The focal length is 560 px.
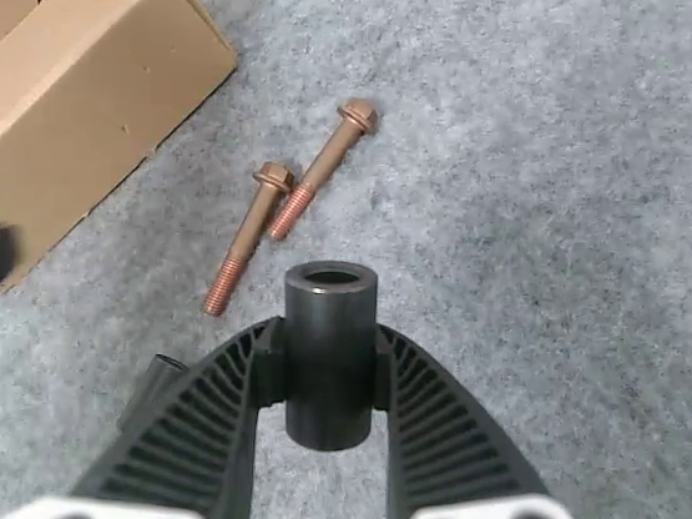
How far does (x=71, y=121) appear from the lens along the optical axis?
0.889 ft

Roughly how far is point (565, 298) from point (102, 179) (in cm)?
23.9

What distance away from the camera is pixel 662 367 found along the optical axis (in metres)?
0.194

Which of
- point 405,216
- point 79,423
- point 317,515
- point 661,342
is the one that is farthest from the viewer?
point 79,423

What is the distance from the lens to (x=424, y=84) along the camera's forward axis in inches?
10.41

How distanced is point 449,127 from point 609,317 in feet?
0.349

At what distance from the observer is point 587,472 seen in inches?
7.57

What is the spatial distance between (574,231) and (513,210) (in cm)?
2.5

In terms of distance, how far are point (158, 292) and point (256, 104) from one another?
0.359 feet

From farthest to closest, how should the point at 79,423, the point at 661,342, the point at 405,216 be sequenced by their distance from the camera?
the point at 79,423
the point at 405,216
the point at 661,342

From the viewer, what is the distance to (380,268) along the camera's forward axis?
9.56 inches

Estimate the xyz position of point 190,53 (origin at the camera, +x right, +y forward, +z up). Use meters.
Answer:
(-0.078, 0.283, 0.104)

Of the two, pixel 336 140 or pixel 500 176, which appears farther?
pixel 336 140

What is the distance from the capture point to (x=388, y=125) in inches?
10.41

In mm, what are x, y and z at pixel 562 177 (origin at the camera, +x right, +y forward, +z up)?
(89, 228, 33)

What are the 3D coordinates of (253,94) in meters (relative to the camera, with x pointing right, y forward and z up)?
(-0.049, 0.301, 0.088)

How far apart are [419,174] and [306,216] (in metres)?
0.057

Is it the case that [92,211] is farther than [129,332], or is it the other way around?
[92,211]

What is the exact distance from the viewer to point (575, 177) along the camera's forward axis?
226 millimetres

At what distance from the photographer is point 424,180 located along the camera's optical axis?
0.249 metres

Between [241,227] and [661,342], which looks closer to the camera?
[661,342]

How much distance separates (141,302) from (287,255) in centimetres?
7.9

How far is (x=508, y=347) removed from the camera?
0.703ft
